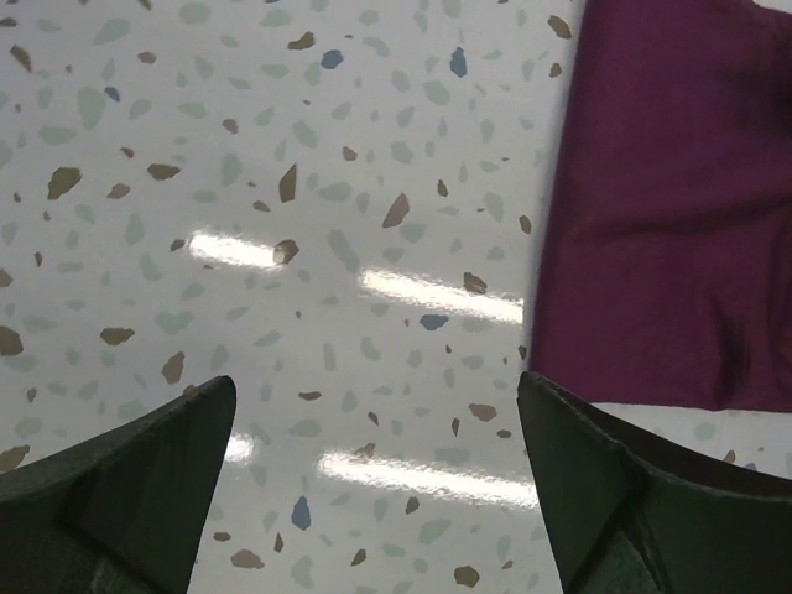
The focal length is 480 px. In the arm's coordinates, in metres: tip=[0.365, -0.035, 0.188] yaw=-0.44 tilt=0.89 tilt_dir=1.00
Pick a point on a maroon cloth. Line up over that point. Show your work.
Maroon cloth: pixel (663, 303)
Spot straight below the gripper: (344, 347)
Gap right in the picture ≈ 0.227 m
Gap up in the picture ≈ 0.032 m
Picture right, in the arm's axes = (cos(yaw), sin(yaw)) = (cos(-0.44), sin(-0.44)) = (0.905, -0.426)
Picture up, in the arm's axes = (-sin(yaw), cos(yaw)) = (0.426, 0.905)
Move = gap right × picture right + gap up × picture up = 0.227 × (0.905, -0.426) + 0.032 × (0.426, 0.905) = (0.219, -0.068) m
New position = tip + move = (0.365, -0.035) + (0.219, -0.068) = (0.584, -0.103) m
Length of the move = √(0.219² + (-0.068)²) = 0.229 m
Lined up already (within 0.02 m)? 0.229 ≥ 0.02, so no
